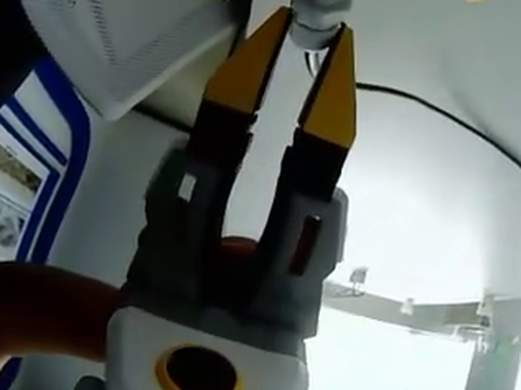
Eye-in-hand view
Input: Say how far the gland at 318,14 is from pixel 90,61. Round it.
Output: About 0.2 metres
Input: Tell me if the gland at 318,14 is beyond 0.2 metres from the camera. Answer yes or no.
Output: No
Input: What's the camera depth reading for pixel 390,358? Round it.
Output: About 2.5 metres
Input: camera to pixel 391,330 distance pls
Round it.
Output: About 2.5 metres
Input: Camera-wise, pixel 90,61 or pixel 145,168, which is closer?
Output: Pixel 90,61
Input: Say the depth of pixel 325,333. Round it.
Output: About 2.5 metres
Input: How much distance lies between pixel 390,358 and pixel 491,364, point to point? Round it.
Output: About 1.1 metres
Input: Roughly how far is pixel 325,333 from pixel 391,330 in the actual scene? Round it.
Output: About 0.6 metres
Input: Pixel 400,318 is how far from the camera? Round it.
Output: About 2.5 metres
